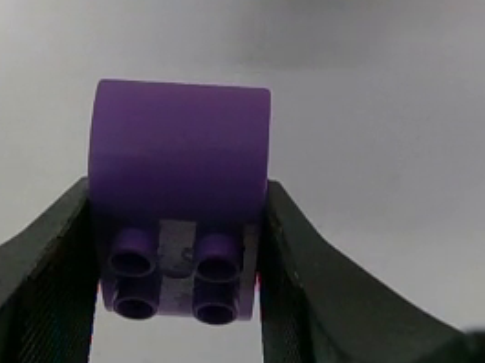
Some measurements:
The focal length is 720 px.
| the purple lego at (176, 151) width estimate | 30 mm. |
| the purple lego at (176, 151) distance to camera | 124 mm. |
